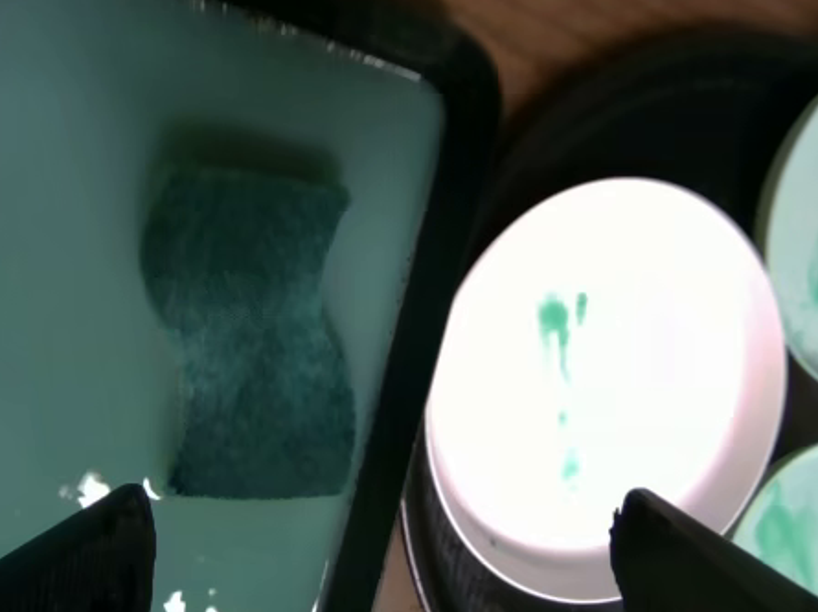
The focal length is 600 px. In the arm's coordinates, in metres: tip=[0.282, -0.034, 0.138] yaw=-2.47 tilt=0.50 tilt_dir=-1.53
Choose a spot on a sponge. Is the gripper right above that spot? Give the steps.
Sponge: pixel (249, 335)
Spot straight below the gripper: (275, 385)
Gap right in the picture ≈ -0.009 m
Gap up in the picture ≈ 0.017 m
Picture right, in the arm's axes = (cos(yaw), sin(yaw)) = (cos(-2.47), sin(-2.47)) = (-0.783, -0.622)
Picture up, in the arm's axes = (-sin(yaw), cos(yaw)) = (0.622, -0.783)
Move = gap right · picture right + gap up · picture up = -0.009 · (-0.783, -0.622) + 0.017 · (0.622, -0.783) = (0.018, -0.008) m
Goal = tip + move = (0.282, -0.034) + (0.018, -0.008) = (0.300, -0.042) m
Length of the move = √(0.018² + (-0.008)²) = 0.01970 m
Lined up (within 0.02 m)? 0.01970 < 0.02, so yes
